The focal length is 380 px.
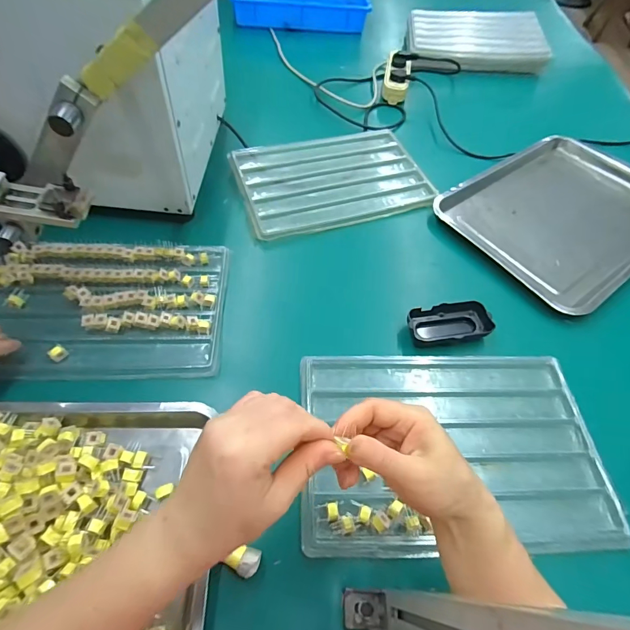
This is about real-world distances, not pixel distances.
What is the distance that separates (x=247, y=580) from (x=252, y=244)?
42.7cm

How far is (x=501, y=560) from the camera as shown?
261 millimetres

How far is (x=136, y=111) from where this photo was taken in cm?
45.1

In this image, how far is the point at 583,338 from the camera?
0.53m

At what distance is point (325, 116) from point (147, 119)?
45.8 centimetres

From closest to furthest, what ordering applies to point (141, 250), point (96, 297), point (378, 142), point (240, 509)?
point (240, 509) → point (96, 297) → point (141, 250) → point (378, 142)

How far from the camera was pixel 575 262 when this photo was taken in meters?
0.59

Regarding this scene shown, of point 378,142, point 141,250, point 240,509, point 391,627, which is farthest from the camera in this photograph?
point 378,142

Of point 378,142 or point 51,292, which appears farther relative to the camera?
point 378,142

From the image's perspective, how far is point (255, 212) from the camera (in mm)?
596

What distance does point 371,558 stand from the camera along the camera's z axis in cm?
35.6

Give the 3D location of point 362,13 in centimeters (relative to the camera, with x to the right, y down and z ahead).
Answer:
(12.3, -77.6, 97.4)

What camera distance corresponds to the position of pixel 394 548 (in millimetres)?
357

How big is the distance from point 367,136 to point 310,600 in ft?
2.40

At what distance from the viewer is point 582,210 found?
2.163 feet

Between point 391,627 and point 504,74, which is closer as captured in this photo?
point 391,627

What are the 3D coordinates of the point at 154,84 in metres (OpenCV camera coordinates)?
(-0.179, -0.256, 0.421)

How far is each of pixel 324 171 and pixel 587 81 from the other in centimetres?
73.8

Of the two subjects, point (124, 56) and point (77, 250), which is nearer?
point (124, 56)

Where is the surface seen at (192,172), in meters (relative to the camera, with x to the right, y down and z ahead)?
(-0.181, -0.210, 0.559)

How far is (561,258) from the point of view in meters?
0.59

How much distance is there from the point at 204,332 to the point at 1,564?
275 mm

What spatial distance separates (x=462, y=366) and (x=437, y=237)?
0.24 m
